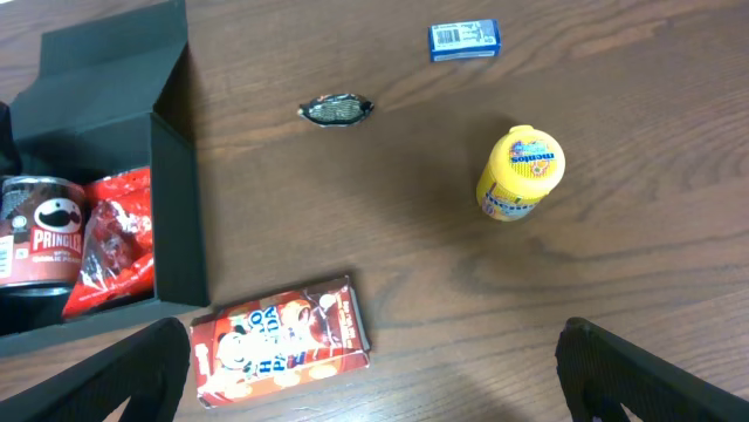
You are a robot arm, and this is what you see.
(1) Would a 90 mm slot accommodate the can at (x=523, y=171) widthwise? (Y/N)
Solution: Y
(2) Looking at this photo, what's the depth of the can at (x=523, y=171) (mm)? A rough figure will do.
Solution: 292 mm
